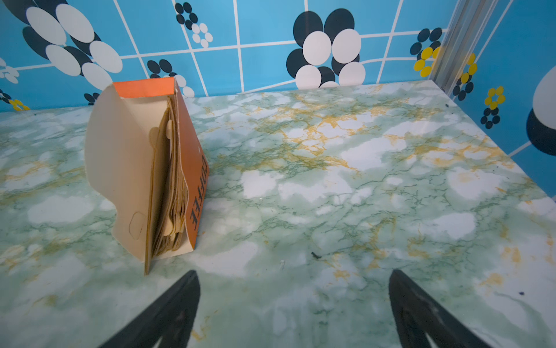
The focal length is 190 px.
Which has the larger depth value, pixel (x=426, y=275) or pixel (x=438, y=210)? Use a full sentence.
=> Of pixel (x=426, y=275) and pixel (x=438, y=210), the camera is farther from pixel (x=438, y=210).
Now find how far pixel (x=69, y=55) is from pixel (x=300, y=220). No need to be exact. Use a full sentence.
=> The Euclidean distance from pixel (x=300, y=220) to pixel (x=69, y=55) measures 57 cm.
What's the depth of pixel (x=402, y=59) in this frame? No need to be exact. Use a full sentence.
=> From the viewpoint of this photo, pixel (x=402, y=59) is 39 cm away.
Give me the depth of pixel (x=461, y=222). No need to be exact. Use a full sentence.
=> The depth of pixel (x=461, y=222) is 19 cm.
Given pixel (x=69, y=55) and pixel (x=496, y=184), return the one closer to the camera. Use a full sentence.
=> In the comparison between pixel (x=69, y=55) and pixel (x=496, y=184), the closer to the camera is pixel (x=496, y=184).
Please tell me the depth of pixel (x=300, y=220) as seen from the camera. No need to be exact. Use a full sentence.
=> The estimated depth of pixel (x=300, y=220) from the camera is 20 cm.
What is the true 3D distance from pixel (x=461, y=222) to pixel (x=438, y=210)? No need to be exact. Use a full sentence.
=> The real-world distance between pixel (x=461, y=222) and pixel (x=438, y=210) is approximately 2 cm.
